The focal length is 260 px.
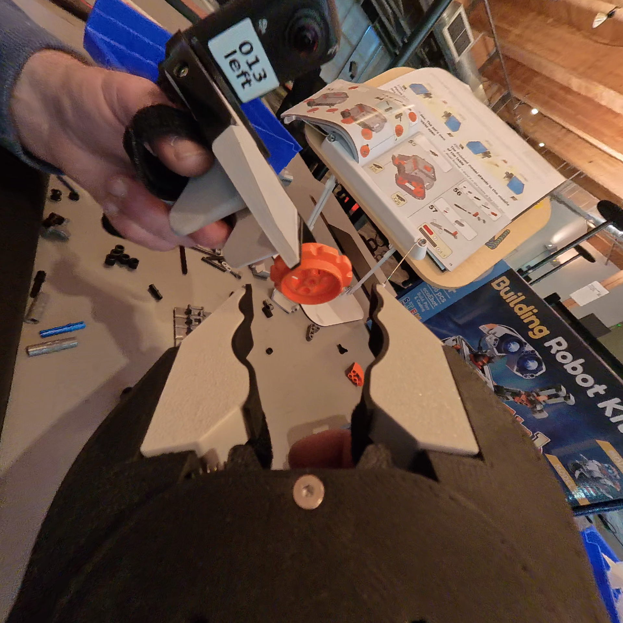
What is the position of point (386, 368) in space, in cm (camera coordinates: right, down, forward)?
(2.3, 1.8, 8.2)

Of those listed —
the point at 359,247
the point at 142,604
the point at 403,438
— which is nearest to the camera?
the point at 142,604

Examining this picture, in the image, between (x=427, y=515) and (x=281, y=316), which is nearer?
(x=427, y=515)

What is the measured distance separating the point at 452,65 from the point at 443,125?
6.546m

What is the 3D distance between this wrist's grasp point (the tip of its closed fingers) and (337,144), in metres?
0.294

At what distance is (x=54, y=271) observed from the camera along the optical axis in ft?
0.687

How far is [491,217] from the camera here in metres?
0.354

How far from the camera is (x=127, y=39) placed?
0.407 m

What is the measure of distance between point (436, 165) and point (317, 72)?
2.598m

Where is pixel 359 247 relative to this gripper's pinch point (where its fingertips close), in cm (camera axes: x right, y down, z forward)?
(13.8, -17.0, 60.3)

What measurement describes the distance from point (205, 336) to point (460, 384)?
0.084 meters

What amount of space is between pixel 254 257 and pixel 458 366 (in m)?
0.131

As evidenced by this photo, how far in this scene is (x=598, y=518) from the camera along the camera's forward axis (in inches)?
110.04

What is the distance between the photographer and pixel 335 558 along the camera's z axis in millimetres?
42

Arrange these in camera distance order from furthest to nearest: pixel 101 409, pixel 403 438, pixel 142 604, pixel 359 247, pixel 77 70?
pixel 359 247 > pixel 101 409 > pixel 77 70 > pixel 403 438 > pixel 142 604

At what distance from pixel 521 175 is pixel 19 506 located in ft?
1.946

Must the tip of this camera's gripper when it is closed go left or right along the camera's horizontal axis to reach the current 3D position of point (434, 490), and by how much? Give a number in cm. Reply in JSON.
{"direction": "right", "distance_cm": 2.3}

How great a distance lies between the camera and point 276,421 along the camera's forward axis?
0.255 metres

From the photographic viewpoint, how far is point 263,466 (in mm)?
221

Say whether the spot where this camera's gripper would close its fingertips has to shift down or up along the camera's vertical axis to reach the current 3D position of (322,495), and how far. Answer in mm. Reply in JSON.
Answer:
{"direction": "down", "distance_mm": 50}

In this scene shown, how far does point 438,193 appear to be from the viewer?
0.358 metres

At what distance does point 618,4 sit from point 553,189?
4249 millimetres

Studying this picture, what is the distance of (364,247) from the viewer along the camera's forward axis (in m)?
0.784

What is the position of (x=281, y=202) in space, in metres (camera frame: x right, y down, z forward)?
(-0.013, -0.047, 0.113)

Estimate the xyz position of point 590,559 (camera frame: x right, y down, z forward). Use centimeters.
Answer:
(31.2, 27.8, 29.2)

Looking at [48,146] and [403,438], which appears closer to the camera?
[403,438]
